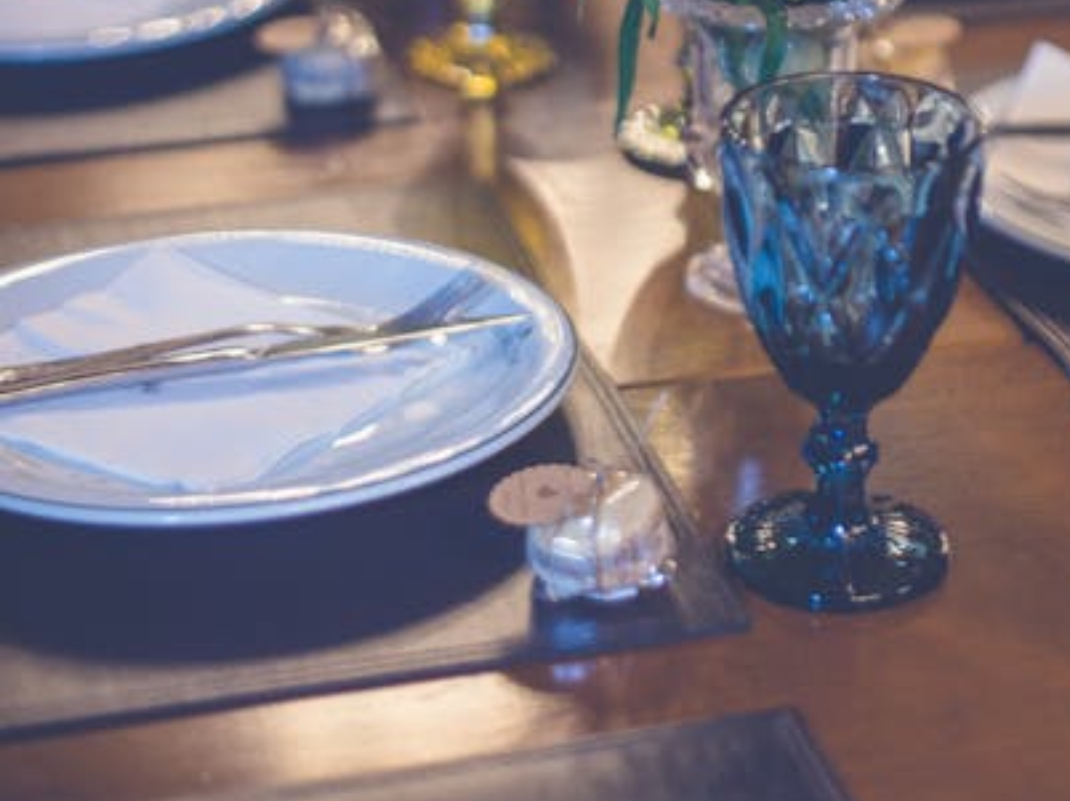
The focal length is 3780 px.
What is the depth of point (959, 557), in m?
1.267
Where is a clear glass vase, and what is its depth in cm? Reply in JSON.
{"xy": [749, 62], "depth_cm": 142.3}
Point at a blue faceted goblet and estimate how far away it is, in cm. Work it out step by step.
Pixel: (845, 307)
Edge pixels: (834, 605), (850, 73)
Apparent size = √((850 - 834)² + (605 - 73)²) = 532 px
Physical size ≈ 17.5 cm
Depth = focal length × physical size / apparent size = 3780 × 17.5 / 532 = 124.3 cm
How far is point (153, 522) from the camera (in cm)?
124.4
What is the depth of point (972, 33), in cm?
170.6
